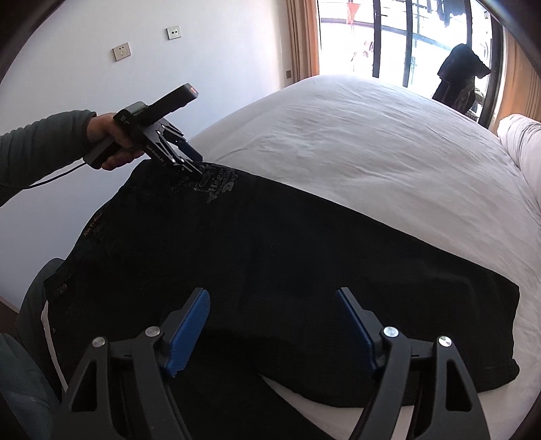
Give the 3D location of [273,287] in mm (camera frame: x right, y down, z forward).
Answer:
(2, 60, 222)

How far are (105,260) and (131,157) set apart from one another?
0.581 ft

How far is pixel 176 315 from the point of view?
8.7 centimetres

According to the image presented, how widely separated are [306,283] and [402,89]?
4.005ft

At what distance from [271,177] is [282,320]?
23.0cm

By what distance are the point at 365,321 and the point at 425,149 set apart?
53.5 centimetres

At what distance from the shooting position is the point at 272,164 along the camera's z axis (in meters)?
0.360

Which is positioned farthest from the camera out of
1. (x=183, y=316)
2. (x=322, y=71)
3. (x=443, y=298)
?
(x=322, y=71)

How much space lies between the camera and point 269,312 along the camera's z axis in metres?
0.200

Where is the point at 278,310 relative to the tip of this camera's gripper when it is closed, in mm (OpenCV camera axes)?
(6, 43, 73)

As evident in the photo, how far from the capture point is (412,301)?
7.79 inches

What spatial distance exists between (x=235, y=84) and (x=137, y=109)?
4.514 ft

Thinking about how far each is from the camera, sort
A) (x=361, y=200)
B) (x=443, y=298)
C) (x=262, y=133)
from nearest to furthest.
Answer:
(x=443, y=298), (x=361, y=200), (x=262, y=133)

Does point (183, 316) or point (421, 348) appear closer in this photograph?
point (421, 348)

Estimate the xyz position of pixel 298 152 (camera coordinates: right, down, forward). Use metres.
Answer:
(0.052, -0.159, 0.381)

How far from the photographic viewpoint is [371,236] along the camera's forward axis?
0.838 ft

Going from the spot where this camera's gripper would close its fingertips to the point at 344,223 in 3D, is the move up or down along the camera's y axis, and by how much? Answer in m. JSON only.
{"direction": "up", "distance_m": 0.050}

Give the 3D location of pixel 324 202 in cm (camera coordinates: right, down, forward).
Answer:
(7.6, -4.4, 29.0)

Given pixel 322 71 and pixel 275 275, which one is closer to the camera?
pixel 275 275

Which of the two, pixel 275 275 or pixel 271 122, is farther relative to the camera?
pixel 271 122

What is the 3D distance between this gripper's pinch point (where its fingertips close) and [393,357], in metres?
0.086

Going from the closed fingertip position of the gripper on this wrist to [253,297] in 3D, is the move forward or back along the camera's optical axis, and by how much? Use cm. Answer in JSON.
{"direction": "forward", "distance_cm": 8.4}

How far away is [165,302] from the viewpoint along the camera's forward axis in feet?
0.704

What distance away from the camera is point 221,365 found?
0.569 feet

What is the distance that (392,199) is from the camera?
297 mm

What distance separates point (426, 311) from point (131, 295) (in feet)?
1.252

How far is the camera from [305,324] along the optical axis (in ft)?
0.629
